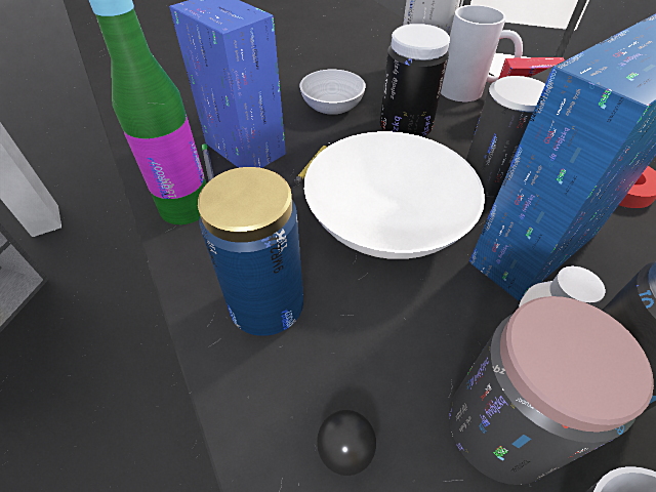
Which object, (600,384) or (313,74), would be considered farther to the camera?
(313,74)

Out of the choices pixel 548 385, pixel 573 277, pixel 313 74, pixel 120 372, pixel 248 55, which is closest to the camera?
pixel 548 385

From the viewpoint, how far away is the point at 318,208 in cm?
43.2

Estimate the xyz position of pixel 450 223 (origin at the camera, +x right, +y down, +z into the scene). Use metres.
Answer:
(0.131, -0.023, 0.438)

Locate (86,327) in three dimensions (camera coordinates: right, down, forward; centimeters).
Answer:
(-79.8, 26.9, 135.9)

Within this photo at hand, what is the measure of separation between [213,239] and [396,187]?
275 mm

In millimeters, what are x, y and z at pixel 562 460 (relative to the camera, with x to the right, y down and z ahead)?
(137, 125, 240)

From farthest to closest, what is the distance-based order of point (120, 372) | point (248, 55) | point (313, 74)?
point (120, 372), point (313, 74), point (248, 55)

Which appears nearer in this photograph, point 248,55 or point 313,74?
point 248,55

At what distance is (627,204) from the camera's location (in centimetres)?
48.1

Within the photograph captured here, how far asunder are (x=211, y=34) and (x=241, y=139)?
4.51 inches

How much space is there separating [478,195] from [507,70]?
238mm

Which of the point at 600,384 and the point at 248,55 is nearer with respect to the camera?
the point at 600,384

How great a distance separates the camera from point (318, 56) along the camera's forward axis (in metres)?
0.726

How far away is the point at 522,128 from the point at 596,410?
0.301 m

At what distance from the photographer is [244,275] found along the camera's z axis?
0.978 feet

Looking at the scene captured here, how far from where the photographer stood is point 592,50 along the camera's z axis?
285 millimetres

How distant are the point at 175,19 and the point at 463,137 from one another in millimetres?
386

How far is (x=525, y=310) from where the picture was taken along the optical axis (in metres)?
0.239

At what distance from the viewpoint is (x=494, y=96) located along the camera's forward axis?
1.369ft

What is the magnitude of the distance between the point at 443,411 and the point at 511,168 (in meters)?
0.204

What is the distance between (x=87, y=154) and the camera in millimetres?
1953

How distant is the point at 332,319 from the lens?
387 mm
